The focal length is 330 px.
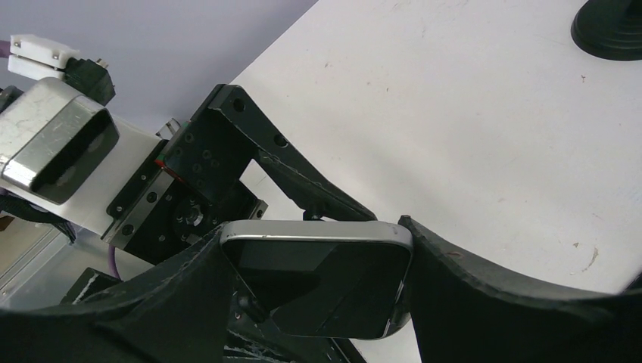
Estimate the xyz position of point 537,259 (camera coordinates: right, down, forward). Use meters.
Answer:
(0.226, 0.079, 0.320)

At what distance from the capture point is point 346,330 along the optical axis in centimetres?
15.7

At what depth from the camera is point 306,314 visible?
149 millimetres

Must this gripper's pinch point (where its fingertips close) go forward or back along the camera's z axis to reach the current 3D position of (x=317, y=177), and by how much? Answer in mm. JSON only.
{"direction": "forward", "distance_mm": 49}

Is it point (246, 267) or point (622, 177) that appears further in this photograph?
point (622, 177)

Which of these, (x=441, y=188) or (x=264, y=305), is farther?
(x=441, y=188)

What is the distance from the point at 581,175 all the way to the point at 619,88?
0.393 feet

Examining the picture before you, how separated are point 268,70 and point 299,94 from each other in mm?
111

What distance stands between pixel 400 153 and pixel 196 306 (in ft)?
1.240

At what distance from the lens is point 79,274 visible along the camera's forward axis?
0.598m

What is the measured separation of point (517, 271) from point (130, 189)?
348mm

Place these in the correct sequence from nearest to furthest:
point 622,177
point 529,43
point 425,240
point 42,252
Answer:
1. point 425,240
2. point 622,177
3. point 529,43
4. point 42,252

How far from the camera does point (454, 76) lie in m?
0.455

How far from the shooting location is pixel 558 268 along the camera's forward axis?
0.310 m

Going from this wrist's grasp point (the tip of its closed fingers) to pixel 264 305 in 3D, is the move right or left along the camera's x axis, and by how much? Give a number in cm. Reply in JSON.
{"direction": "left", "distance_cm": 2.0}

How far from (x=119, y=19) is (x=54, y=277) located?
49.1 centimetres

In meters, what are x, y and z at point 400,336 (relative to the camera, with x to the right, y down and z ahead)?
(0.091, 0.161, 0.335)

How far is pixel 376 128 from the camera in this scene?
469 mm

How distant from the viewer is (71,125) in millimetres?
125

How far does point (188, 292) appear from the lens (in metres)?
0.091

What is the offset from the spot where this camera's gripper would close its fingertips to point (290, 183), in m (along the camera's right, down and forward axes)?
(-0.012, -0.016, 0.051)

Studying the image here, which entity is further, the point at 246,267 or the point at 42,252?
the point at 42,252

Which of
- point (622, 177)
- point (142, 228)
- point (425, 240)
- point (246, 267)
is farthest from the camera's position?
point (622, 177)

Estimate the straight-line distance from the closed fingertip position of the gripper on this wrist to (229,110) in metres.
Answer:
0.077

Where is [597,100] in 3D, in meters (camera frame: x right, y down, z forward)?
(0.327, -0.091, 0.364)

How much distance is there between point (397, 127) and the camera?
0.456 m

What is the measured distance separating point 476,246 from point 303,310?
0.270 meters
